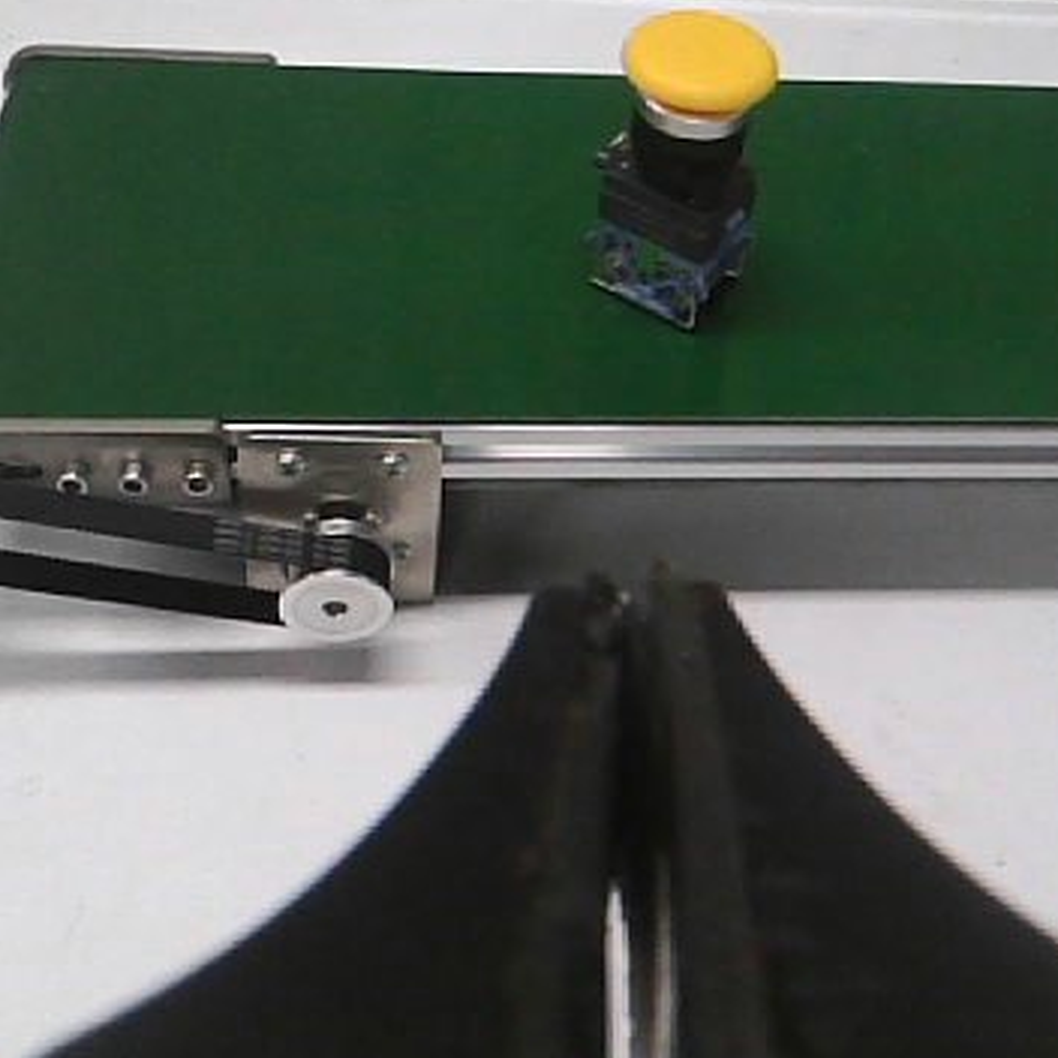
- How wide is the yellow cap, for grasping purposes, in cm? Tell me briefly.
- Around 3.6 cm, I'd say.
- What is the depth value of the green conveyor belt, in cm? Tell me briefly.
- Around 40.1 cm.
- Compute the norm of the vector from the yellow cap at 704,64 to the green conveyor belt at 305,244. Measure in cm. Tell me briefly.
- Best guess: 12.6 cm.
